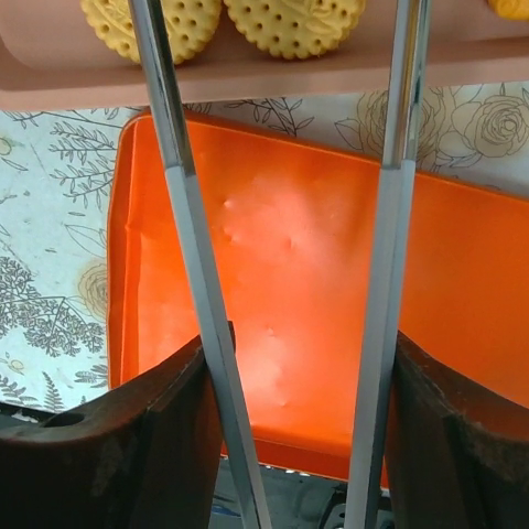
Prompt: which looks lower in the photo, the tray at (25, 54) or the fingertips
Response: The fingertips

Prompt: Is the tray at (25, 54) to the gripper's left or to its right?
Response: Left

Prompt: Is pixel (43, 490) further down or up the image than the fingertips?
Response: Down

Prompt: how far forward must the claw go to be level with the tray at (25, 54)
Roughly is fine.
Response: Approx. 0.09 m

